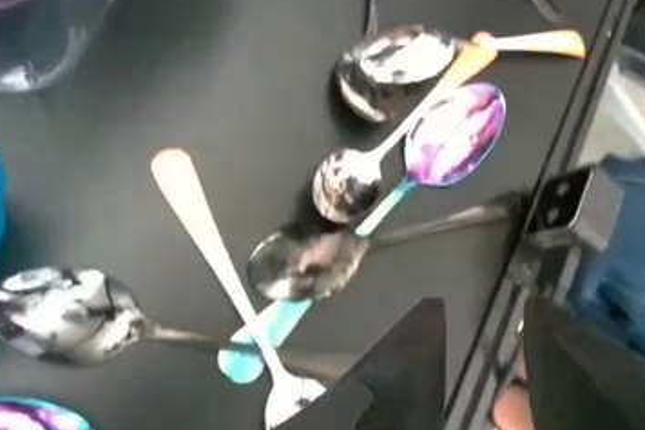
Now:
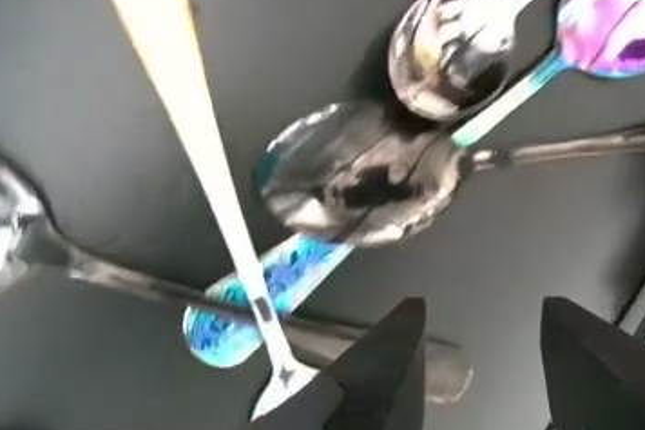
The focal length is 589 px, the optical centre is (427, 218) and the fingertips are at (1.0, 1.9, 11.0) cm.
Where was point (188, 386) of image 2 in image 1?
[224, 396]
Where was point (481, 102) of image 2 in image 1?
[366, 210]
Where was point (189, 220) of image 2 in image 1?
[214, 300]
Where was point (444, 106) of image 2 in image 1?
[346, 215]
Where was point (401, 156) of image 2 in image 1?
[328, 248]
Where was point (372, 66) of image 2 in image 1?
[303, 200]
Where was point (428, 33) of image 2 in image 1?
[331, 177]
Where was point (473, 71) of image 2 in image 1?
[360, 194]
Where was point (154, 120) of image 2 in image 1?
[188, 248]
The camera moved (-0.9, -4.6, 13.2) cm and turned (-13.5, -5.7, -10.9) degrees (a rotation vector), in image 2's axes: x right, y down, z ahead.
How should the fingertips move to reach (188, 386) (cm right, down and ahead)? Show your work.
Match in image 1: (224, 396)
Lens distortion: small
Corrected for the turn = (224, 396) rotated by (13.5, 5.7, 10.9) degrees = (278, 217)
Shift in y = 217 - 386 = -169 px
Pixels from centre = 217 - 218 = -1 px
Depth = (focal length * move down - pixels from centre * move ahead) / shift = (589 * (-4.6) - (-1) * 13.2) / (-169) = (-2709.4 - (-13.2)) / (-169) = -2696.2 / (-169) = 16.0 cm
Right of the camera = (x - centre x) * depth / focal length = (188 - 427) * 16.0 / 589 = -6.5 cm
Down from the camera = (y - centre y) * depth / focal length = (386 - 218) * 16.0 / 589 = 4.6 cm
From the fingertips = (right, down, depth) - fingertips = (-6.5, 4.6, 16.0) - (1.0, 1.9, 11.0) = (-7.5, 2.7, 5.0) cm
Between the fingers? no
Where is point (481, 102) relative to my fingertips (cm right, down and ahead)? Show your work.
Match in image 1: (366, 210)
Lens distortion: small
Corrected for the turn = (366, 210) rotated by (13.5, 5.7, 10.9) degrees = (440, 63)
Shift in x = 440 - 481 = -41 px
Pixels from centre = 440 - 427 = 13 px
Depth = (focal length * move right - pixels from centre * move ahead) / shift = (589 * (-0.9) - 13 * 13.2) / (-41) = (-530.1 - 171.6) / (-41) = -701.7 / (-41) = 17.1 cm
Right of the camera = (x - centre x) * depth / focal length = (481 - 427) * 17.1 / 589 = 1.6 cm
Down from the camera = (y - centre y) * depth / focal length = (102 - 218) * 17.1 / 589 = -3.4 cm
From the fingertips = (right, down, depth) - fingertips = (1.6, -3.4, 17.1) - (1.0, 1.9, 11.0) = (0.6, -5.3, 6.1) cm
Between the fingers? no
